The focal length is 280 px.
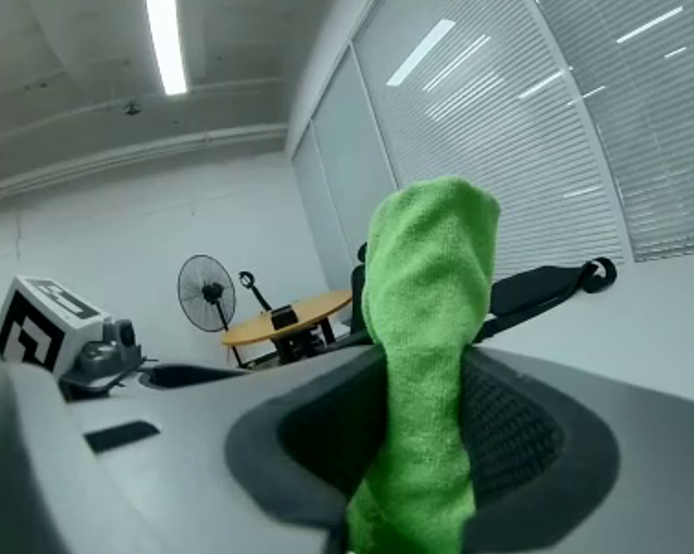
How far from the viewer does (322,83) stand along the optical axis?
1.946 m

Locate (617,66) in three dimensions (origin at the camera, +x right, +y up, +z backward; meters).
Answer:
(0.696, 0.536, -0.358)

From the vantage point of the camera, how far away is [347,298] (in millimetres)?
1955

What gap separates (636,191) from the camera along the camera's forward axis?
471mm

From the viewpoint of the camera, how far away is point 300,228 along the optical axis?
3595mm

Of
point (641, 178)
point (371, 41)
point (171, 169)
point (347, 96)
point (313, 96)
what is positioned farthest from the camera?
point (171, 169)

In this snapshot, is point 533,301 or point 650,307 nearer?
point 650,307

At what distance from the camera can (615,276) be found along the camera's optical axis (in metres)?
0.527

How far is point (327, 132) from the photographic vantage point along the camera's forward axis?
2.190 meters

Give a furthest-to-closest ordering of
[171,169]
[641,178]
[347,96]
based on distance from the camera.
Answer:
[171,169] > [347,96] > [641,178]

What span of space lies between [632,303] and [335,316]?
3.062 metres

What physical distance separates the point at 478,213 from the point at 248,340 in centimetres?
175.0

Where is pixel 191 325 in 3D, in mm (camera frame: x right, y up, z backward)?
(-1822, -611, -3289)

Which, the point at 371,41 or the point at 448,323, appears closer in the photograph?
the point at 448,323

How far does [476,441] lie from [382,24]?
69.17 inches

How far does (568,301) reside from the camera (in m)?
0.573

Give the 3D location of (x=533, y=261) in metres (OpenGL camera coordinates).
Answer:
(0.690, 0.032, -0.886)

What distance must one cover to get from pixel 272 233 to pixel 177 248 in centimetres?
115.2

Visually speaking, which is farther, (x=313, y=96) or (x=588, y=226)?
(x=313, y=96)

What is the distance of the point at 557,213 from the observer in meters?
0.727

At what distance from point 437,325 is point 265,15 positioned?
3.418 meters

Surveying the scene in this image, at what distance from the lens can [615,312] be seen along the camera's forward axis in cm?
41.6

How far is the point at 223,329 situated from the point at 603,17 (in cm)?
354.4
